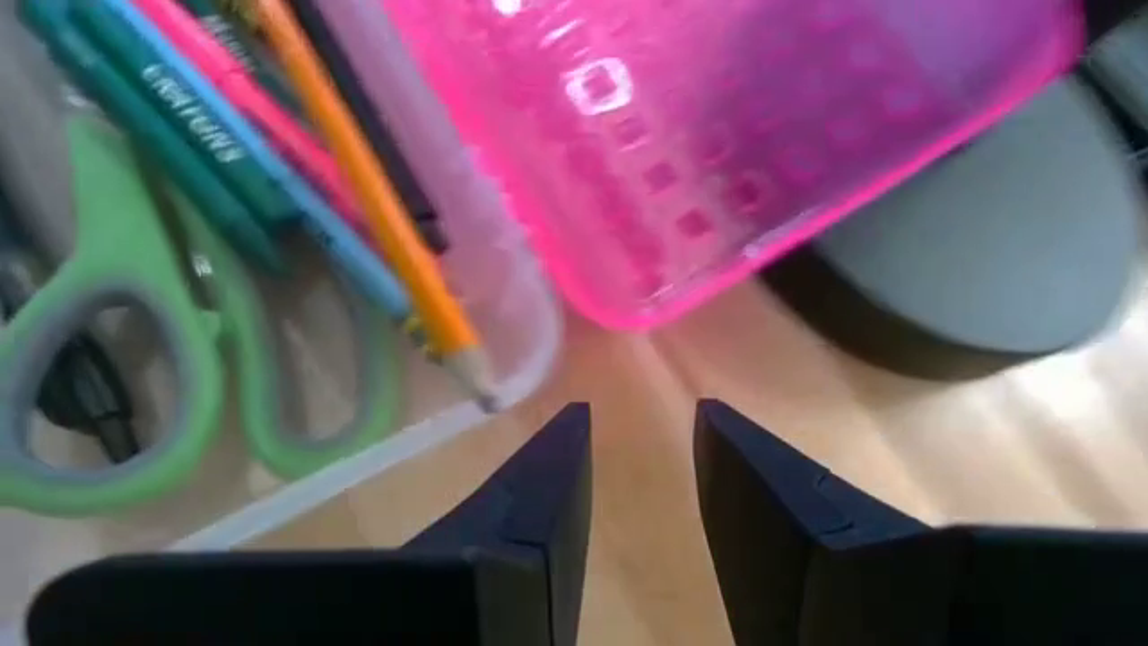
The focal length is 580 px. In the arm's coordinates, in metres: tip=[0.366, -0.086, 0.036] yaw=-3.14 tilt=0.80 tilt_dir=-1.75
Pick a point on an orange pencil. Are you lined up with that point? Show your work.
Orange pencil: pixel (368, 198)
Going straight down, the gripper lands at: (611, 452)
Offset right in the picture ~ -0.061 m
Offset up in the picture ~ 0.058 m
Picture right, in the arm's axes = (cos(yaw), sin(yaw)) = (cos(-3.14), sin(-3.14)) = (-1.000, -0.002)
Picture up, in the arm's axes = (-sin(yaw), cos(yaw)) = (0.002, -1.000)
Move = offset right * picture right + offset up * picture up = -0.061 * (-1.000, -0.002) + 0.058 * (0.002, -1.000) = (0.061, -0.058) m
New position = tip + move = (0.366, -0.086) + (0.061, -0.058) = (0.427, -0.144) m
Length of the move = sqrt(0.061**2 + (-0.058)**2) = 0.084 m
Lined up (within 0.02 m)? 0.084 >= 0.02, so no
